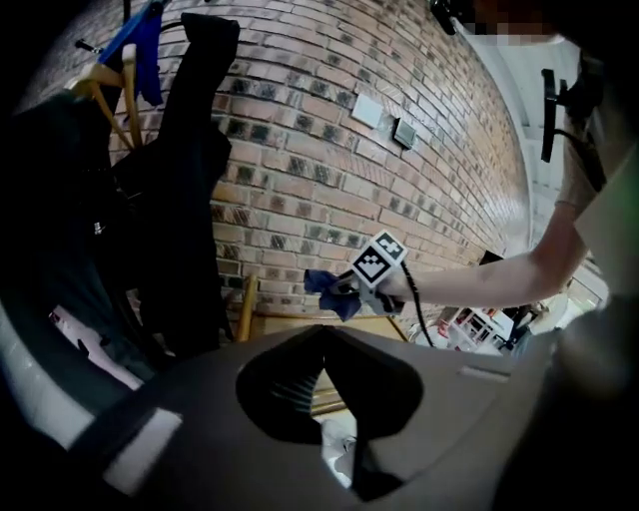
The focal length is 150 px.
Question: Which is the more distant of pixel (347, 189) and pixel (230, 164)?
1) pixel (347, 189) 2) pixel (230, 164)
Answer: 1

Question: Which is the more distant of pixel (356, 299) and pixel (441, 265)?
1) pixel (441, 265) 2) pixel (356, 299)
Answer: 1

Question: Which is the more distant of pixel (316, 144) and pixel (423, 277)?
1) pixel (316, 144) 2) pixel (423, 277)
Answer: 1

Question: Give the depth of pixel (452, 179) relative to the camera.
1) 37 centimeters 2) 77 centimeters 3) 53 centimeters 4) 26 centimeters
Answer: 3

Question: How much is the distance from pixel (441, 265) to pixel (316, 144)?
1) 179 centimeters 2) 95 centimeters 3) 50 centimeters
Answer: 2

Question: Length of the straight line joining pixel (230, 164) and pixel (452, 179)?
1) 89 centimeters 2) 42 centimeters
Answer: 1

